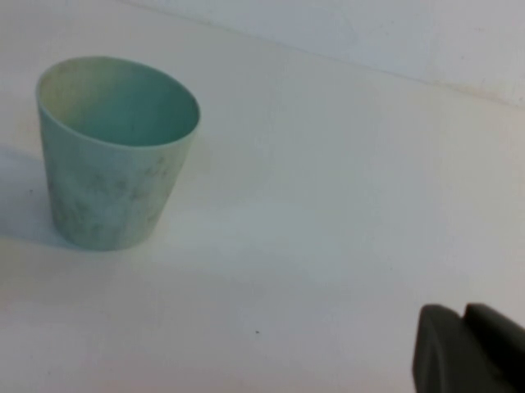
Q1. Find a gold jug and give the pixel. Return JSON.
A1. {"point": null}

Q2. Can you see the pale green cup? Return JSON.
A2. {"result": true}

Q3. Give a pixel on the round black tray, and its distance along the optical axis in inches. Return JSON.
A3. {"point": null, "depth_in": null}

